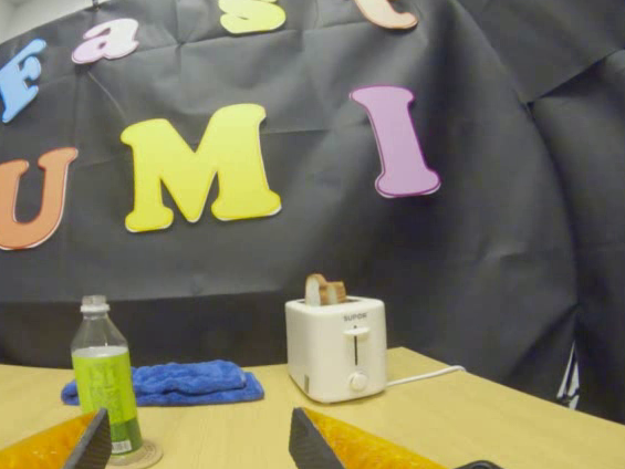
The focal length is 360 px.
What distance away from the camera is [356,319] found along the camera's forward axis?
0.490 m

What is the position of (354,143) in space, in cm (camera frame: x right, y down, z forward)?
(10.6, -23.4, 79.5)

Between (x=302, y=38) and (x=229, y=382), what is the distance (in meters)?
0.996

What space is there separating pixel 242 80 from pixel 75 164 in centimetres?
53.3

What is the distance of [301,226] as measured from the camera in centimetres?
76.6

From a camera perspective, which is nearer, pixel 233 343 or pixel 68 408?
pixel 68 408

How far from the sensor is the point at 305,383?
516mm

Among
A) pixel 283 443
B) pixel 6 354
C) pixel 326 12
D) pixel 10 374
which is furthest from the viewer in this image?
pixel 326 12

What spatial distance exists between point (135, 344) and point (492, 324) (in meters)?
0.838

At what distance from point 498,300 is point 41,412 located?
3.096ft

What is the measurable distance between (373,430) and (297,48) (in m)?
1.001

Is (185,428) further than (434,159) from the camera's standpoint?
No

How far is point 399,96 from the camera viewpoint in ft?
2.659

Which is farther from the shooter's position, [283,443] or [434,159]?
[434,159]

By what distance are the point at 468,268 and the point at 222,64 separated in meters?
0.848

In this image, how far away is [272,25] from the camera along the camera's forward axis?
903mm

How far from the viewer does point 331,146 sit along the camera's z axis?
0.800 m

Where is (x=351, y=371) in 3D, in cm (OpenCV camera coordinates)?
(6.6, 21.7, 47.9)

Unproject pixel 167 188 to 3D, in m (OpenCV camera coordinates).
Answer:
(-0.338, -0.129, 0.790)

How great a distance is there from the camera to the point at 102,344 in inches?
11.25

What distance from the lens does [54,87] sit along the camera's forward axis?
0.863 m

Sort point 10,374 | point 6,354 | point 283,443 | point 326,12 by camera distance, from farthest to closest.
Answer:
point 326,12 > point 6,354 > point 10,374 > point 283,443

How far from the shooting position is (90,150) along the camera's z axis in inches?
32.12
